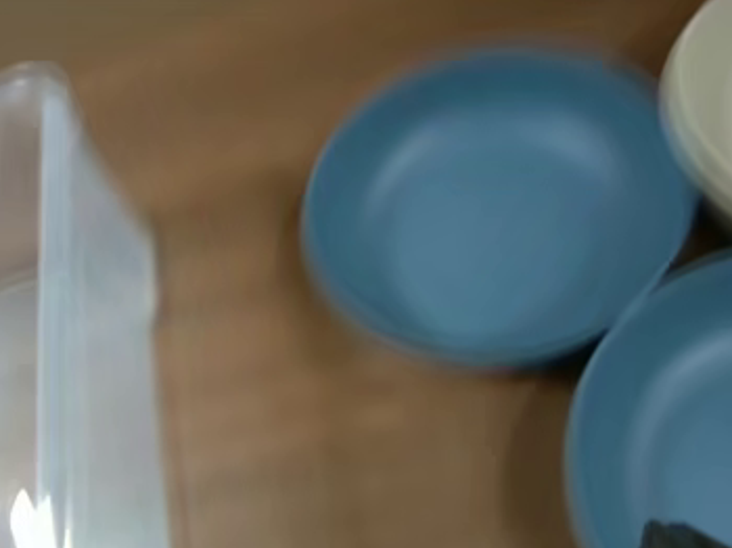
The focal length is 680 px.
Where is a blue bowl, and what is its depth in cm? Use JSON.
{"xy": [498, 206], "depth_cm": 39.1}
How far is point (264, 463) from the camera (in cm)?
37.0
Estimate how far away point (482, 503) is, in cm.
33.1
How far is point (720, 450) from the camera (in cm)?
29.9
